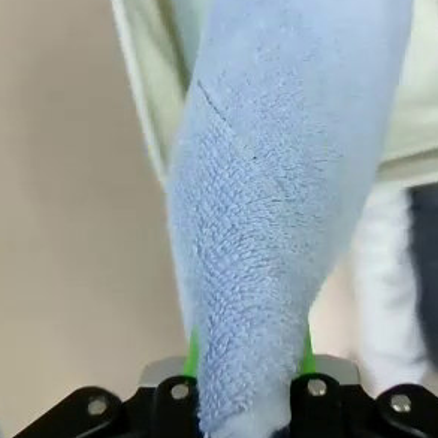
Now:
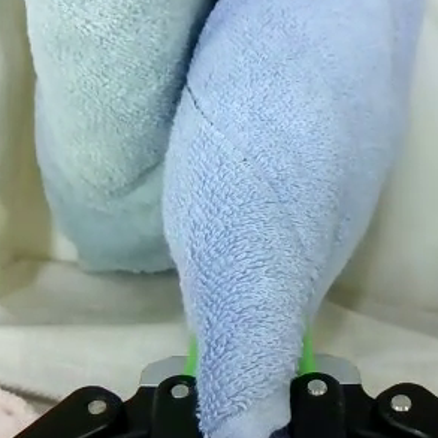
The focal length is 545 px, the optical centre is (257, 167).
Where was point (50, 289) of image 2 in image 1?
hidden
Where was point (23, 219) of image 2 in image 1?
hidden
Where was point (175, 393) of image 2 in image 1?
on the gripper
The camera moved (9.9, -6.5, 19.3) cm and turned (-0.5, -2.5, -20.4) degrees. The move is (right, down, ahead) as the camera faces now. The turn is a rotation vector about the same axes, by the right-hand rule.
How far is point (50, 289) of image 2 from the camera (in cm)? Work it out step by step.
Match in image 1: hidden, so can't triangulate
Estimated depth ≈ 25.9 cm
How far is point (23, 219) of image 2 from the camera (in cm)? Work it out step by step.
Match in image 1: hidden, so can't triangulate
Estimated depth ≈ 27.3 cm
